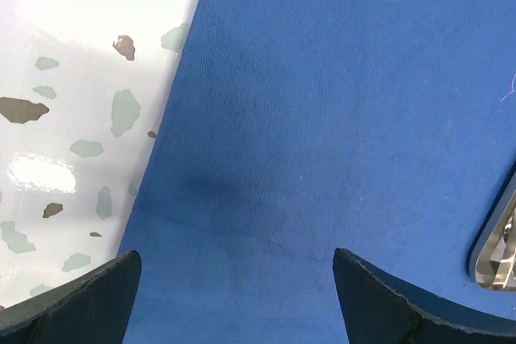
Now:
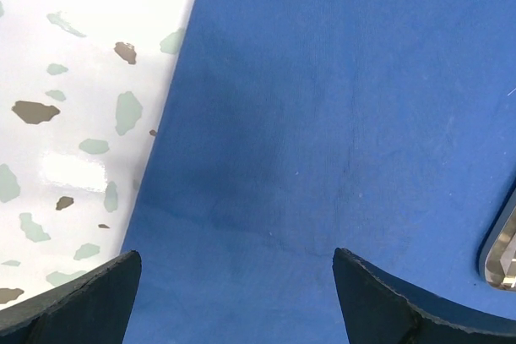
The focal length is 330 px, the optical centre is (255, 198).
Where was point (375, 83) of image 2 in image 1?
[378, 86]
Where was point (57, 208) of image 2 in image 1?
[44, 215]
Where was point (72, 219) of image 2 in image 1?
[60, 227]
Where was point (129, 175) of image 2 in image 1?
[125, 179]
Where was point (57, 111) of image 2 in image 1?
[46, 110]
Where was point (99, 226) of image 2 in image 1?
[90, 234]
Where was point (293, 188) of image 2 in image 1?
[295, 193]
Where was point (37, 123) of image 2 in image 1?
[23, 123]
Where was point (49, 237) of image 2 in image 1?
[34, 248]
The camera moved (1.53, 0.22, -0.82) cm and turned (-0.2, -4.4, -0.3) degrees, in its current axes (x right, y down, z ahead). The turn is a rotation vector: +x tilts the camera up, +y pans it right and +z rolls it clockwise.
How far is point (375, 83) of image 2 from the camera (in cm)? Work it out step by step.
Match in image 1: (378, 86)
Lens distortion: small
With the camera's turn undone = (378, 86) rotated by (0.2, 4.4, 0.3) degrees = (409, 82)
Shift in x = 409 − 375 = 34 px
Pixels from centre = 409 − 255 = 154 px
Depth = (focal length × move right − pixels from centre × move ahead) ÷ shift = (330 × 1.53 − 154 × (-0.82)) ÷ 34 = (504.9 − (-126.28)) ÷ 34 = 631.18 ÷ 34 = 18.6 cm
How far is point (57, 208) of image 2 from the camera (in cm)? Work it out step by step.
Match in image 1: (44, 215)
Lens distortion: small
With the camera's turn undone = (44, 215) rotated by (0.2, 4.4, 0.3) degrees = (78, 212)
Shift in x = 78 − 57 = 21 px
Pixels from centre = 78 − 255 = -177 px
Depth = (focal length × move right − pixels from centre × move ahead) ÷ shift = (330 × 1.53 − (-177) × (-0.82)) ÷ 21 = (504.9 − 145.14) ÷ 21 = 359.76 ÷ 21 = 17.1 cm
